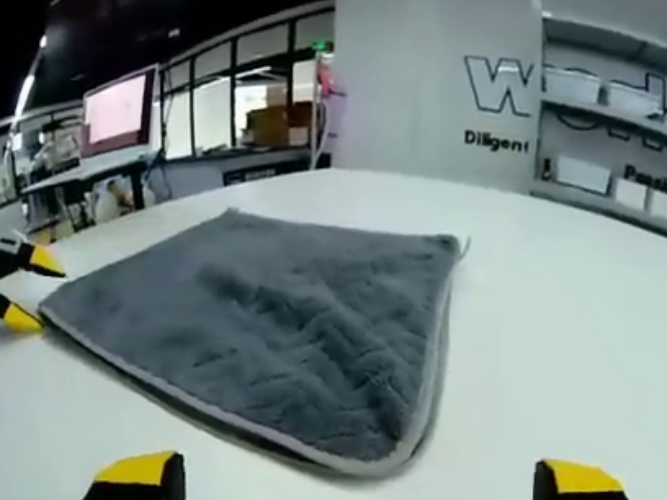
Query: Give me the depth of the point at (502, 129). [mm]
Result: 2307 millimeters.
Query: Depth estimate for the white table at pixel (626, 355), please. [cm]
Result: 20.6 centimeters.
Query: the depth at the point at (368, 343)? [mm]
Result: 204 millimeters.
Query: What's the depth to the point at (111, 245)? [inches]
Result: 19.3 inches.
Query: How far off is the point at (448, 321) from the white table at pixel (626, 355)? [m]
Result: 0.169 meters.
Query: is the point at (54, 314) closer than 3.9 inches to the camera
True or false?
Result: False.
